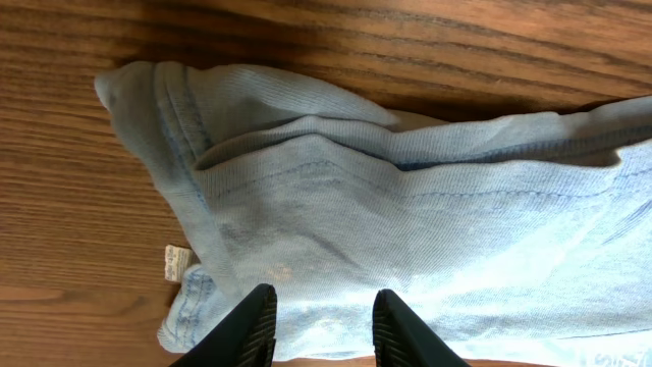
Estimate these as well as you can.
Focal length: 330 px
Guess how far the small white label near column 178, row 260 is from the lens.
(A) 15.7 cm (B) 8.8 cm

A

Does the gap between the lens and pixel column 103, row 279 exceed 8 cm?
(A) Yes (B) No

A

Can you tell how far pixel column 128, row 353 is from the camera?
(A) 21.6 cm (B) 47.2 cm

A

is the camera less than 27 cm away from pixel column 627, row 173
(A) Yes (B) No

A

What distance separates pixel column 532, row 107 from the camera?
(A) 3.2 cm (B) 1.8 cm (C) 5.9 cm (D) 10.9 cm

D

Compare pixel column 137, row 266 with pixel column 351, row 179: which one is closer to the camera?
(A) pixel column 351, row 179 (B) pixel column 137, row 266

A

Less than 20 cm between the lens and pixel column 110, row 108?
(A) Yes (B) No

A

